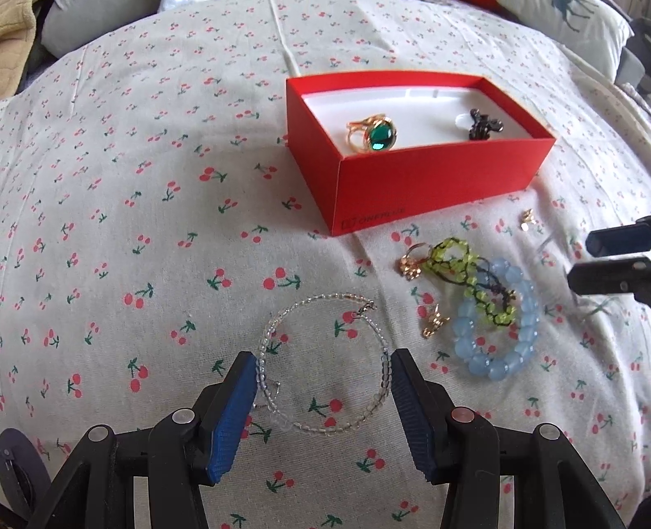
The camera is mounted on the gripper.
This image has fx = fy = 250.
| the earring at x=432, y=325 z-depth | 6 in |
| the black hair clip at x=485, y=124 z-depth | 7 in |
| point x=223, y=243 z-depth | 6 in |
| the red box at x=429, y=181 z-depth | 6 in |
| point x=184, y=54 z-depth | 11 in |
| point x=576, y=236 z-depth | 7 in |
